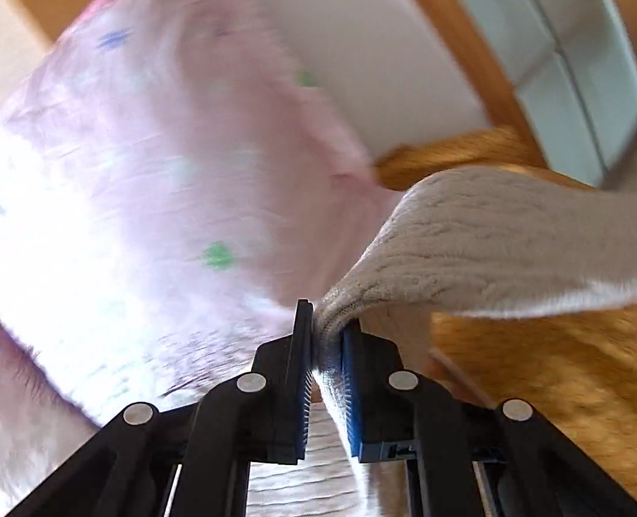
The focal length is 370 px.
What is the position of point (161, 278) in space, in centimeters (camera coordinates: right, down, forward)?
(-11.7, 1.7, 25.8)

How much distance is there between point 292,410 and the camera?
7.7cm

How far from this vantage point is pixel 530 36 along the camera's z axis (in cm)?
69.1

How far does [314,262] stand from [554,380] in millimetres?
202

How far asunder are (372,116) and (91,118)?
282mm

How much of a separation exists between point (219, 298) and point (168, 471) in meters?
0.21

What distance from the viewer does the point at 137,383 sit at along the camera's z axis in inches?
12.04

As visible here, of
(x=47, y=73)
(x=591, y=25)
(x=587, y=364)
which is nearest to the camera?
(x=587, y=364)

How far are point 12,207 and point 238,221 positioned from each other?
0.710 ft

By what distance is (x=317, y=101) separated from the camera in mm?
290

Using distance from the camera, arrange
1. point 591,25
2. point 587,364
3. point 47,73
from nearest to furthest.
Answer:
point 587,364
point 47,73
point 591,25

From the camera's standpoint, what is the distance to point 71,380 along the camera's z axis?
1.016 ft

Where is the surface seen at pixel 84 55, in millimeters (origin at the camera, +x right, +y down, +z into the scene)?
(-189, -154, 216)

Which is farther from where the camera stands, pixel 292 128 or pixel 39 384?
pixel 39 384

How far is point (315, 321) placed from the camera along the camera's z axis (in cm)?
11.0

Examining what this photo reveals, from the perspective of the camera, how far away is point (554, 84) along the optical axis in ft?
2.52

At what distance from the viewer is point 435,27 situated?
35.7 centimetres

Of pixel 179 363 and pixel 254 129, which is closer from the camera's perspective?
pixel 254 129

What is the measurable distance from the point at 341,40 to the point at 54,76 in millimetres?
285

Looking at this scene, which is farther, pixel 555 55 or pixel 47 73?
pixel 555 55

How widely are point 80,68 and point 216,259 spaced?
0.19 metres

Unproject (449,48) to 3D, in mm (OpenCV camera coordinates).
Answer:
(158, -249, 369)

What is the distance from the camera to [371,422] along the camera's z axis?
73 millimetres
